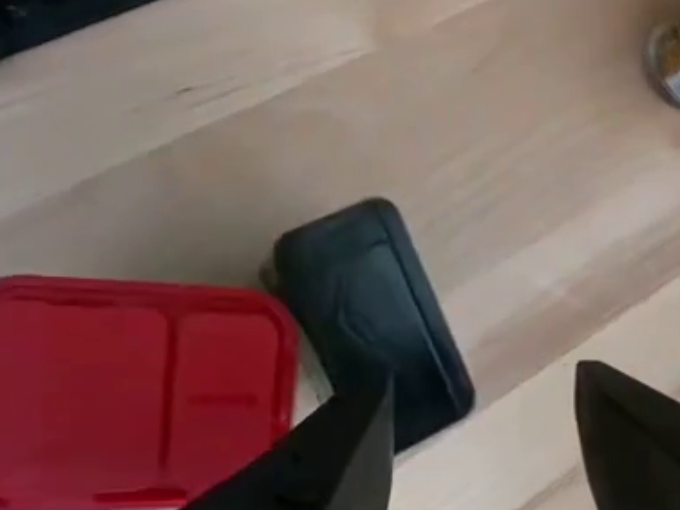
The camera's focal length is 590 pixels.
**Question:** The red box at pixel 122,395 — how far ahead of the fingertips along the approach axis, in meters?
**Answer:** Approx. 0.009 m

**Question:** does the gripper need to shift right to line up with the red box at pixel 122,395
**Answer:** No

